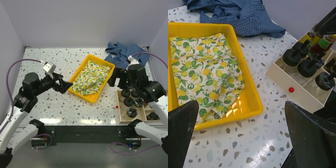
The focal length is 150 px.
<question>Lateral shift needed to align the end effector with the bottles @ (308, 67)? A rough figure will do.</question>
<answer>Right by 21 cm</answer>
<question>How far does the hand need to go straight ahead to be even with the yellow tray @ (250, 107)? A rough figure will do.</question>
<answer>17 cm</answer>
<question>can u tell if the folded lemon-print cloth @ (205, 73) is left or right of gripper</question>
<answer>Left</answer>
